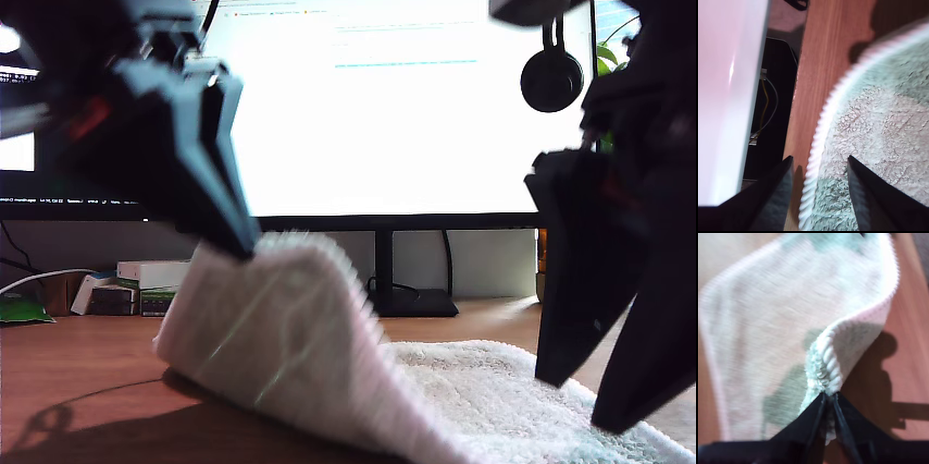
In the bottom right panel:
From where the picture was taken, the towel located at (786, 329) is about 26.6 centimeters away.
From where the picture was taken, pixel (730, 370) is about 29.5 centimeters away.
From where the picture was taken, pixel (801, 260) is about 26.6 centimeters away.
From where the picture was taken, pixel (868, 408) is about 21.8 centimeters away.
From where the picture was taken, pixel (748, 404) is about 27.8 centimeters away.
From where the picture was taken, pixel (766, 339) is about 27.6 centimeters away.
